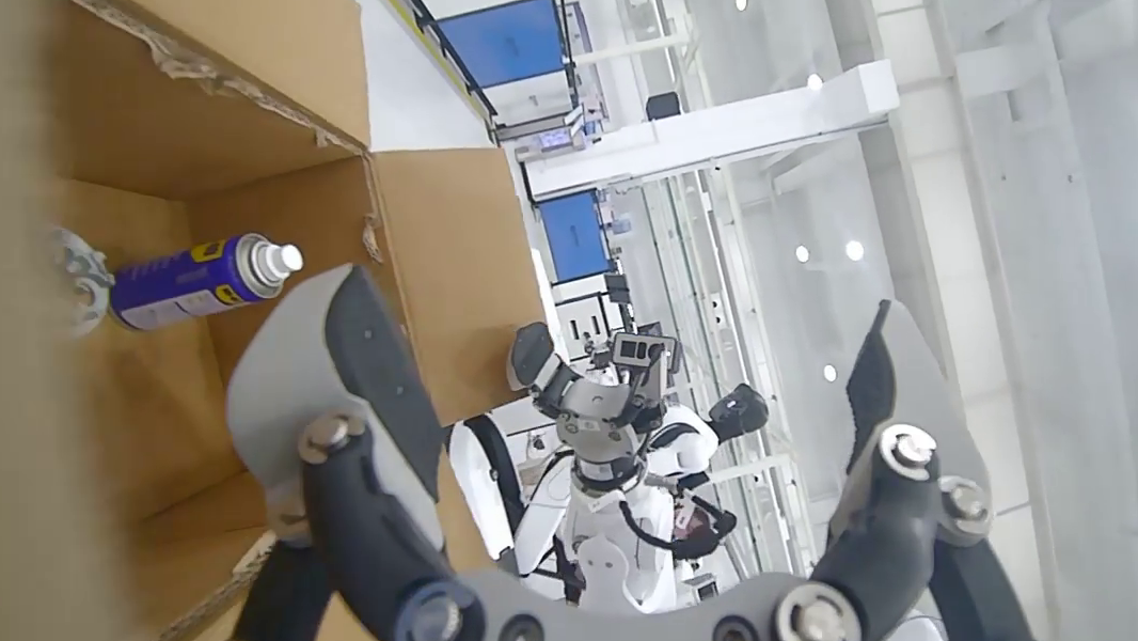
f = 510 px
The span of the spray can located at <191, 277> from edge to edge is 0.044 m.
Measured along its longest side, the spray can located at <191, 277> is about 0.121 m.
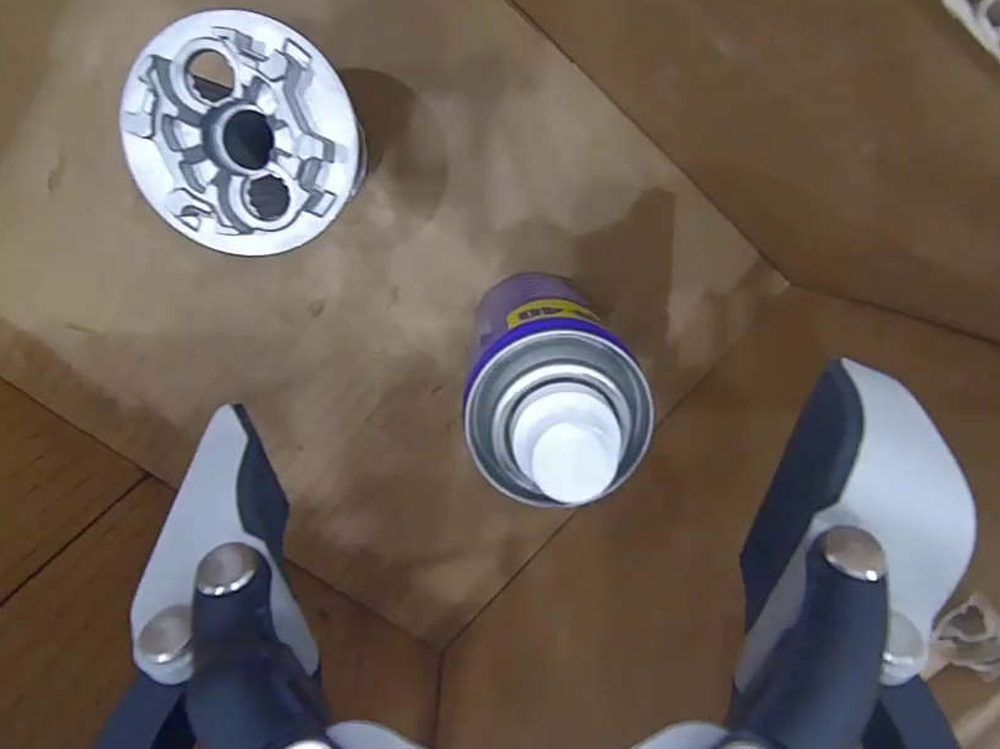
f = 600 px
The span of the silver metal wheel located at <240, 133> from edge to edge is 0.059 m.
